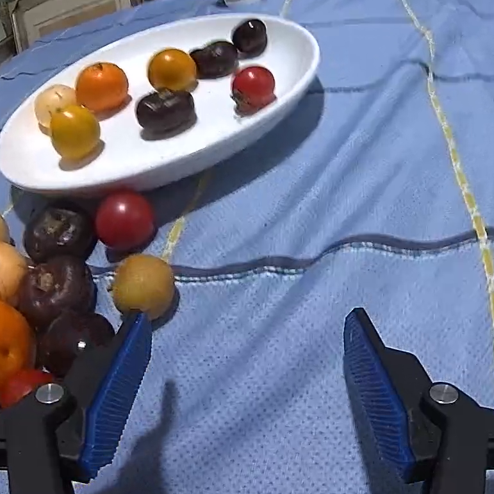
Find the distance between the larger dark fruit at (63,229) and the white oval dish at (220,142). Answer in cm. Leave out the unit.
9.5

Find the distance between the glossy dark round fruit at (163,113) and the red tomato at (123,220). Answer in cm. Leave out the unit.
9.2

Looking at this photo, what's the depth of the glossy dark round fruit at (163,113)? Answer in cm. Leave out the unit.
24.9

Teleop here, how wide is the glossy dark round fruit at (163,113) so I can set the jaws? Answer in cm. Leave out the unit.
4.0

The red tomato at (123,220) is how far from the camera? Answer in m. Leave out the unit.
0.188

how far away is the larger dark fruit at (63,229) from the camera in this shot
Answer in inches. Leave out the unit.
7.7

